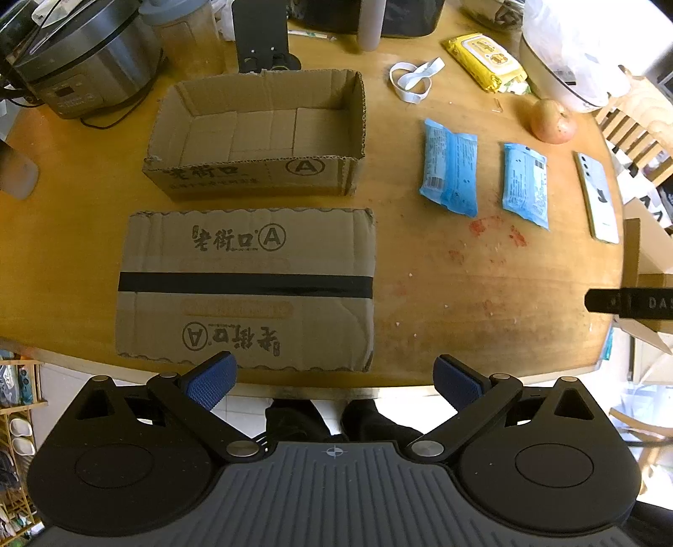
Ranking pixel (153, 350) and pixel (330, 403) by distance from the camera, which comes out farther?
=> pixel (330, 403)
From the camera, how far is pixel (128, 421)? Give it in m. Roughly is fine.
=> roughly 0.06 m
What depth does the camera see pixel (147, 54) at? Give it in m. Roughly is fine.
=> roughly 0.29 m
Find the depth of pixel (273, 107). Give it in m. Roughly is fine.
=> roughly 0.34 m
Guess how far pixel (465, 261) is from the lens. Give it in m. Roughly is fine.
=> roughly 0.34 m
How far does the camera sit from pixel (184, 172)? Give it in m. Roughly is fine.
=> roughly 0.27 m
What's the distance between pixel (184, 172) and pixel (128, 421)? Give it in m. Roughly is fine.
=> roughly 0.27 m
